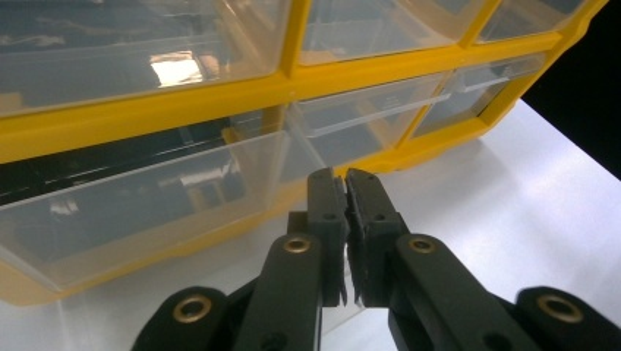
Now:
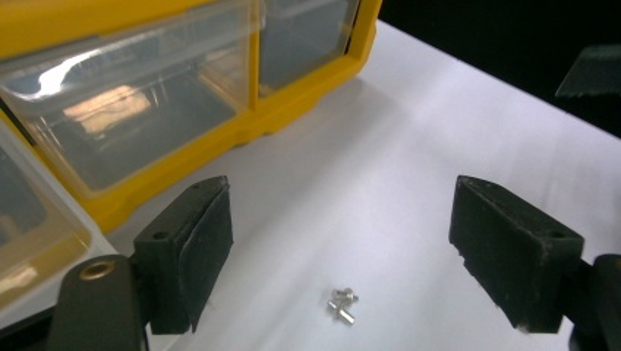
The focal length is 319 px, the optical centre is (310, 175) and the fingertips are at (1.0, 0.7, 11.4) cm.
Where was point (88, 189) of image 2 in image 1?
[279, 181]
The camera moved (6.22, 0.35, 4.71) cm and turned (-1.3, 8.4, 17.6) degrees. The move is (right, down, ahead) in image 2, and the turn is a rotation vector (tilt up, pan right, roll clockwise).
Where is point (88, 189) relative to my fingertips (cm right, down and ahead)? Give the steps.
Match in image 1: (279, 181)
Lens distortion: small
Without the rotation = (279, 181) rotated by (1.3, -8.4, -17.6) degrees = (234, 190)
Disparity in x = 234 - 88 = 146 px
Pixels from centre = 234 - 310 = -76 px
Depth = (focal length × move right - pixels from centre × move ahead) / disparity = (319 × 6.22 - (-76) × 4.71) / 146 = (1984.18 - (-357.96)) / 146 = 2342.14 / 146 = 16.0 cm
Right of the camera ≈ -11.3 cm
Down from the camera ≈ 0.7 cm
From the fingertips = (right, down, depth) - fingertips = (-11.3, 0.7, 16.0) - (1.0, 0.7, 11.4) = (-12.3, 0.0, 4.6) cm
Between the fingers? no
